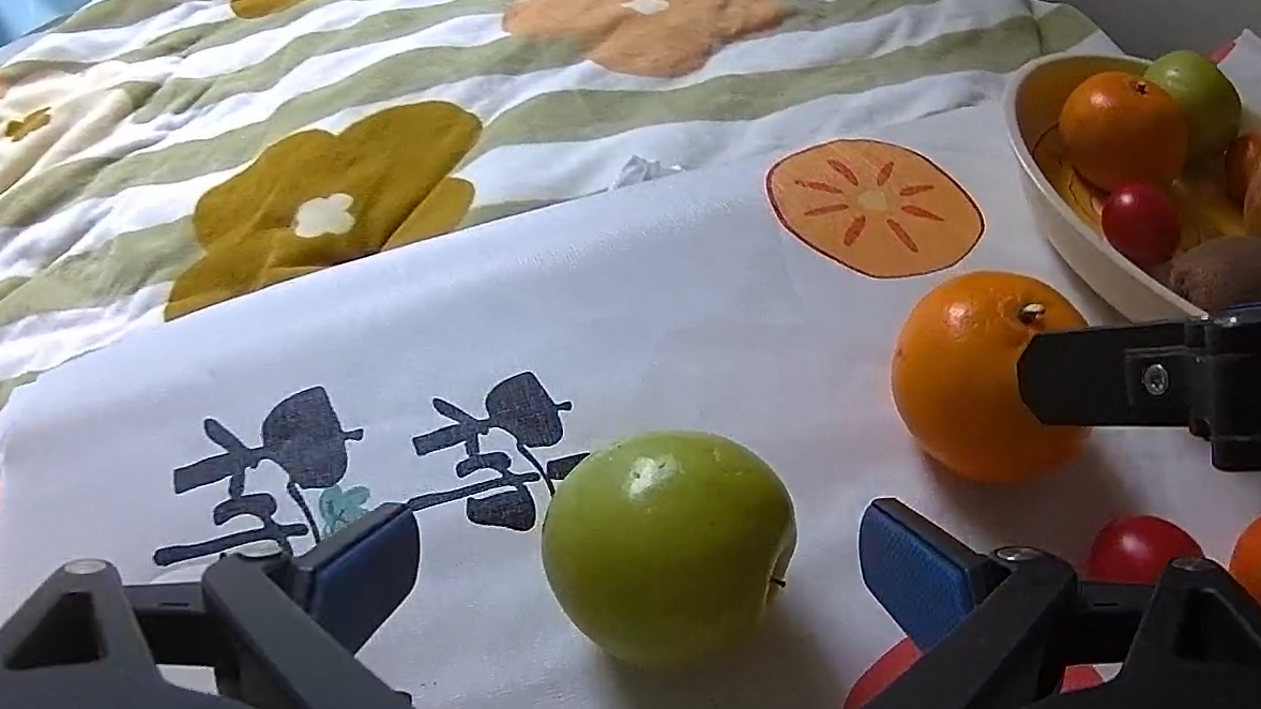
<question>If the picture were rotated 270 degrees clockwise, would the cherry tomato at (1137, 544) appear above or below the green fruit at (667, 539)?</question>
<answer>above</answer>
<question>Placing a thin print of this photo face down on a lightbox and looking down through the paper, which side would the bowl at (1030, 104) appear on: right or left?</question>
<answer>left</answer>
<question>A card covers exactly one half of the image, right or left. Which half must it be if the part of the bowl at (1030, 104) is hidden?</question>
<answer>right</answer>
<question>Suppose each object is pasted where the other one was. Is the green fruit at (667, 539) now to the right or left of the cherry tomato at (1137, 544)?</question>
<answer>right</answer>
